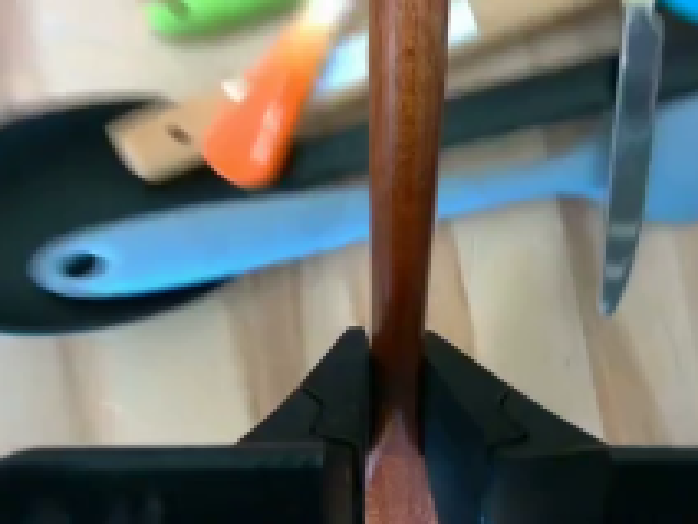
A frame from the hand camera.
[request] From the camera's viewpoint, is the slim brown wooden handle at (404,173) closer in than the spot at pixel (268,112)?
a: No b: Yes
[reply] b
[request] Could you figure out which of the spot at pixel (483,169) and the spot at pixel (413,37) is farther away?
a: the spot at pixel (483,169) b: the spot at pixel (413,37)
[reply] a
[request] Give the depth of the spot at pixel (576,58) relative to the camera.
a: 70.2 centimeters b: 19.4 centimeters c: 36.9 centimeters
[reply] b
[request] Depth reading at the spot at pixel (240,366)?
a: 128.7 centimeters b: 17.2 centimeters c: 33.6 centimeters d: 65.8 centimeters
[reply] b
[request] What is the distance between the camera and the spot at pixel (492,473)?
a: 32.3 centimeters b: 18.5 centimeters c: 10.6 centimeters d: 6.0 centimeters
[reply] d
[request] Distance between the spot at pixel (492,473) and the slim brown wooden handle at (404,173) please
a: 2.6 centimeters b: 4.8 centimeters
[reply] b
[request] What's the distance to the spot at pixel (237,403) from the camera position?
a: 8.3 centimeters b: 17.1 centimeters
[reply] b
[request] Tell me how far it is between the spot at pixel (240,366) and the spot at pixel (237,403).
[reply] 1.4 centimeters
